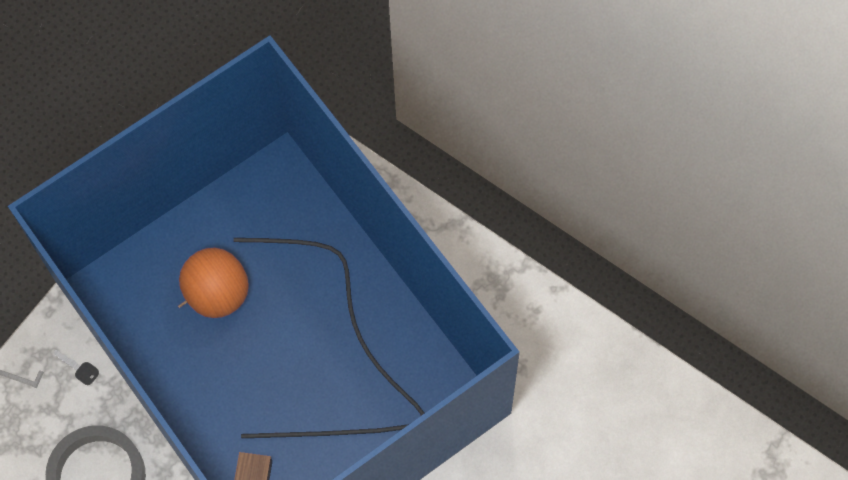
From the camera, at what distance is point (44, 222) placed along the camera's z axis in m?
1.730

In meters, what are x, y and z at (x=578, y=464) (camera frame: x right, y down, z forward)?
(0.157, 0.228, 1.797)

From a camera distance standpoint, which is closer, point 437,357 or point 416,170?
point 437,357

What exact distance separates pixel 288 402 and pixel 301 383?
0.024 meters

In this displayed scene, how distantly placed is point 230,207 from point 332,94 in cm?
79.6

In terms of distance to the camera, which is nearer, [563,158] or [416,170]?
[563,158]

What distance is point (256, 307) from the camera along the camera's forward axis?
6.092 ft

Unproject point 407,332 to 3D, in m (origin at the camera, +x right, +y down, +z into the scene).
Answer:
(-0.017, 0.096, 1.845)

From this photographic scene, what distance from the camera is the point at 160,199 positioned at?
1.858 metres

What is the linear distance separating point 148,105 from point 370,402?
99.0 cm

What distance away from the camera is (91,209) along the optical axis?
1773mm

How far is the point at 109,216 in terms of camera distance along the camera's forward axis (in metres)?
1.813

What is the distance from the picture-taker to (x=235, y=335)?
1.846 m

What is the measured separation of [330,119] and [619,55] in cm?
45.3

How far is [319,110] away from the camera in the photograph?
5.613 ft

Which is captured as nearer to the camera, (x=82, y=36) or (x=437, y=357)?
(x=437, y=357)

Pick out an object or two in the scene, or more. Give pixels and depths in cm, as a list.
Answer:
- key (81, 369): 183.5 cm

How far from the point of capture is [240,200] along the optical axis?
189.9 centimetres
